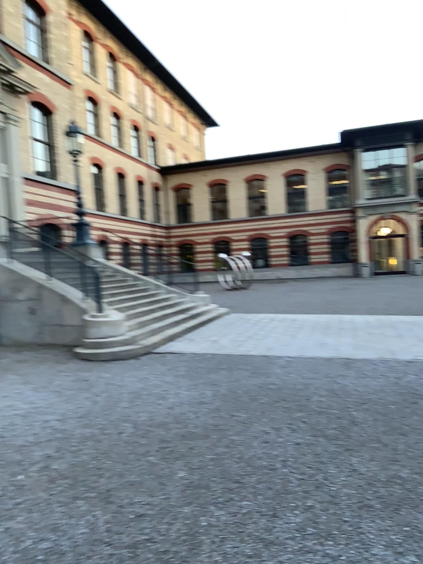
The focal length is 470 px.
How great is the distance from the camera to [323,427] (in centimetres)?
441

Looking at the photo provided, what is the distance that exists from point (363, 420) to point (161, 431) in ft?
6.40

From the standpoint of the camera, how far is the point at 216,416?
482 centimetres

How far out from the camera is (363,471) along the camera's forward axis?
11.4 ft

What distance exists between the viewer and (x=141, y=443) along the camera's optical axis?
4164 mm

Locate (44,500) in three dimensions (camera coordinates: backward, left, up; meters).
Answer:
(-3.18, 1.13, -1.52)

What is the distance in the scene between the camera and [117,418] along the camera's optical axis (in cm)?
483

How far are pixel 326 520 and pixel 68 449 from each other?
90.0 inches

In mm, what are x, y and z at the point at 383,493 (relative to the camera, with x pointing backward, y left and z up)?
(-3148, -1156, -1457)

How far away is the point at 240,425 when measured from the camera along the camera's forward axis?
4.55 metres

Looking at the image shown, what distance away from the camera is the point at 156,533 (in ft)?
9.14

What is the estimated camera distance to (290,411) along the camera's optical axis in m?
4.88

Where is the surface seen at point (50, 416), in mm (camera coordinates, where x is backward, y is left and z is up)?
(-4938, 1678, -1476)

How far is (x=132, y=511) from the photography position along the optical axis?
9.93 feet
